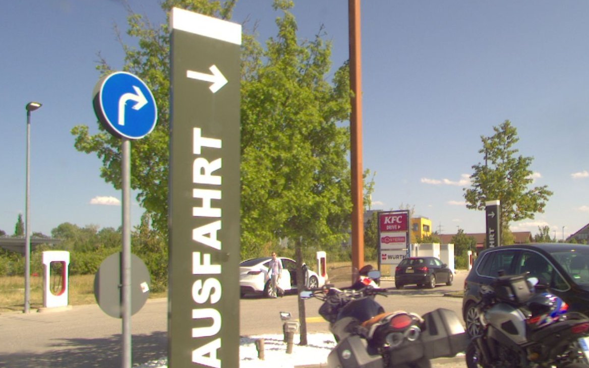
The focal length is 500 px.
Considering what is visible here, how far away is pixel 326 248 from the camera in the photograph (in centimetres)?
730

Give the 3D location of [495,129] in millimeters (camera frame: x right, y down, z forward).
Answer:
(7705, -2056, 18361)

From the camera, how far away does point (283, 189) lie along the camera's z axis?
5.73 meters

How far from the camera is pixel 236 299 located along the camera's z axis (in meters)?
3.77

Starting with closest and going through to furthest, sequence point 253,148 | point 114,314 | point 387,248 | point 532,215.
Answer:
point 253,148, point 114,314, point 532,215, point 387,248

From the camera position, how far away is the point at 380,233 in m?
32.5

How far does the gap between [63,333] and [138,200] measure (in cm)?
631

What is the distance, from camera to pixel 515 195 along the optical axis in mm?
16876

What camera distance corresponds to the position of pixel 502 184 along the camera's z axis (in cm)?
1655

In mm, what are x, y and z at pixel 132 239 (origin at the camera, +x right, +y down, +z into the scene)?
(-14912, 5089, 48863)

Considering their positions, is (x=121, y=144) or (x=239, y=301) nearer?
(x=239, y=301)

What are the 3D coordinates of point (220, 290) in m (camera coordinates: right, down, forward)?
(-0.54, 0.76, 3.75)

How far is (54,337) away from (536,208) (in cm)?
1542

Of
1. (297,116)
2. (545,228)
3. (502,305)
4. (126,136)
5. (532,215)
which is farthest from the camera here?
(545,228)

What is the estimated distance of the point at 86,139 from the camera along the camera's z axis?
19.4 feet

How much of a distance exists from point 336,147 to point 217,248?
182 inches

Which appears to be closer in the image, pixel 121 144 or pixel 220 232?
pixel 220 232

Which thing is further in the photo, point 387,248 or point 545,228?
point 545,228

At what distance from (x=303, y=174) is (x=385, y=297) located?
2.06 metres

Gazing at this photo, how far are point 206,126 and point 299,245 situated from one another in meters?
3.89

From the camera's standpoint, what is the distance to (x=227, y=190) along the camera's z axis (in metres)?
3.86

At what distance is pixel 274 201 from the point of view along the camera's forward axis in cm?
665

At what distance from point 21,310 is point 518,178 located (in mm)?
16637
